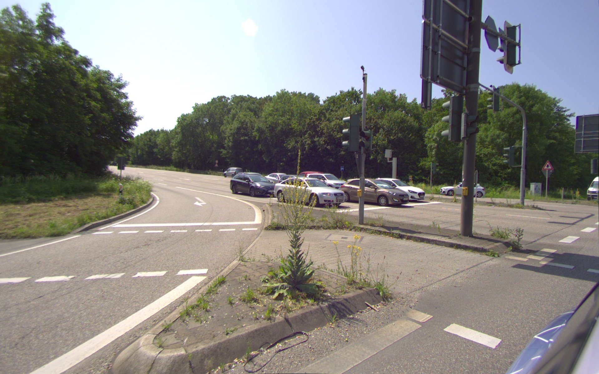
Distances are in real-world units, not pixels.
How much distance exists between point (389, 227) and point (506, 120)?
4022 cm

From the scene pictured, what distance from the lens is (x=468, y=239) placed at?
7258 mm

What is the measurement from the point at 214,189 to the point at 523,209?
22.2m

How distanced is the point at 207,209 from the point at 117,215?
3674 mm

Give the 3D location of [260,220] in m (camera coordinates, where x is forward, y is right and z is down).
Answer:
(10.85, -1.21, 1.25)

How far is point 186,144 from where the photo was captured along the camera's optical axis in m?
74.4

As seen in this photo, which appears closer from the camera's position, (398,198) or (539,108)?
(398,198)

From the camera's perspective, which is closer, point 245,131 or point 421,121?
point 421,121

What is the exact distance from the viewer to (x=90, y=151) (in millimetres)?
23484

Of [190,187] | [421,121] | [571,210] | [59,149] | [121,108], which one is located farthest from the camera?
[421,121]

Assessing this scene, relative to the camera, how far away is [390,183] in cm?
1814

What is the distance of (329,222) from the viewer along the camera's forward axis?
953 centimetres

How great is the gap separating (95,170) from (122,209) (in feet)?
47.5

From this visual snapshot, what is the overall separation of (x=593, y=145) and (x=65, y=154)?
4044 centimetres

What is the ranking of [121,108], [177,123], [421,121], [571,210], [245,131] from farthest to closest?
[177,123], [245,131], [421,121], [121,108], [571,210]

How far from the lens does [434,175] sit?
130ft

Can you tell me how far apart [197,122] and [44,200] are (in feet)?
197

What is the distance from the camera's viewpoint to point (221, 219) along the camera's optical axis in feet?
36.8

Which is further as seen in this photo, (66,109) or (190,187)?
(190,187)

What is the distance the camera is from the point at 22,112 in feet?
57.1

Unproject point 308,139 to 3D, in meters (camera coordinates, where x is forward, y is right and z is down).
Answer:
(48.52, 1.95, -6.57)

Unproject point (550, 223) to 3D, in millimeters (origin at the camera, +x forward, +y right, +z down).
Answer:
(11439, 9409, 1427)

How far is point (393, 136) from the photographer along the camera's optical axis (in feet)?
139
